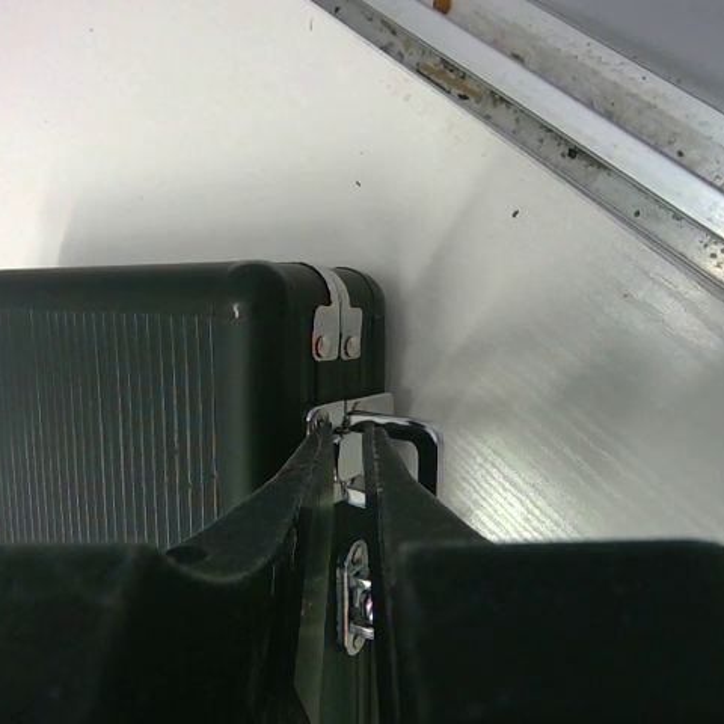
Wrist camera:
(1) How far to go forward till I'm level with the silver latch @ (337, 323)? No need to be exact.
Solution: Looks like 3 centimeters.
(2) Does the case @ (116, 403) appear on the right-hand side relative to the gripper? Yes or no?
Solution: No.
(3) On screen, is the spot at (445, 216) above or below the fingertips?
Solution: The spot at (445, 216) appears above the fingertips in the image.
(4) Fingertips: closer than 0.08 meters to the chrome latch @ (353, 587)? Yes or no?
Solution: Yes.
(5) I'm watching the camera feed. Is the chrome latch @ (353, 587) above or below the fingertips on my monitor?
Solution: In the picture, the chrome latch @ (353, 587) is below the fingertips.
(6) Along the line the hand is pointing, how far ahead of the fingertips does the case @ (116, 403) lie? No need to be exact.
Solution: Close to 2 centimeters.
